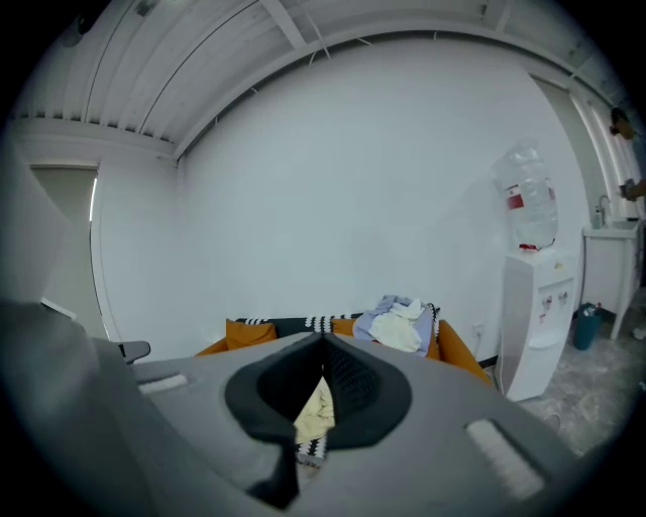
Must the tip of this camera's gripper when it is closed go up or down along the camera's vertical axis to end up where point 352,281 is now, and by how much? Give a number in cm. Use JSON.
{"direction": "down", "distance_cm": 8.5}

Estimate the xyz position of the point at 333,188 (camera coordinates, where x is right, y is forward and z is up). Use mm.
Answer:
(52, 863, 416)

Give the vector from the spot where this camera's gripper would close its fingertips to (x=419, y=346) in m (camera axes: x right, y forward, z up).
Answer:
(0.410, 0.429, -0.326)

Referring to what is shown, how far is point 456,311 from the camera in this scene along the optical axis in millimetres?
705

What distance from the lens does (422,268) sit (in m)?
0.76

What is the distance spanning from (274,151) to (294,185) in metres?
0.35

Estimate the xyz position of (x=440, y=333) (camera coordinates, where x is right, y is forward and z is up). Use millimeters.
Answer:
(607, 639, -398)

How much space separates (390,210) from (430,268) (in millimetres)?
389

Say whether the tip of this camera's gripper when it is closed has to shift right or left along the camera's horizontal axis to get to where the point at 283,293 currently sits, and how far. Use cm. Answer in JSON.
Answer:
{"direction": "left", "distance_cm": 29.2}

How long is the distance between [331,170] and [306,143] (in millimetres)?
286

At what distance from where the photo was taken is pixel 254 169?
1.03 meters

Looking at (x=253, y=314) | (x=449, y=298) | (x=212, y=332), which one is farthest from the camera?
(x=212, y=332)

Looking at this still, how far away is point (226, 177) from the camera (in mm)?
1138

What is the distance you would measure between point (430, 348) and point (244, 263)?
4.341 feet

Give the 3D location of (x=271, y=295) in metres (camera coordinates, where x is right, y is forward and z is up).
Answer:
(-0.405, 1.097, -0.282)

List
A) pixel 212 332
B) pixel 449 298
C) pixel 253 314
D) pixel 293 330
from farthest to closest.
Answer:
pixel 212 332
pixel 253 314
pixel 293 330
pixel 449 298

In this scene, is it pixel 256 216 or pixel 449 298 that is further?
pixel 256 216

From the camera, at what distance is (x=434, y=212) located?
0.70m

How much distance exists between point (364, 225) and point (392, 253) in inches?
8.62

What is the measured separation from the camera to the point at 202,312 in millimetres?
1471

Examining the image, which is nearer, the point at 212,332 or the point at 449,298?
the point at 449,298

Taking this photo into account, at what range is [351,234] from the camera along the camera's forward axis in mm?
862

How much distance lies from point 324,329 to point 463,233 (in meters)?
0.99

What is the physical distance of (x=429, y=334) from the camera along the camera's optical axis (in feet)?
1.80

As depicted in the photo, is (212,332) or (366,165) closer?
(366,165)

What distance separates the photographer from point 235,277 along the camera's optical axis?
3.950ft

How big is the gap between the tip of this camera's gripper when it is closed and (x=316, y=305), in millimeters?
917
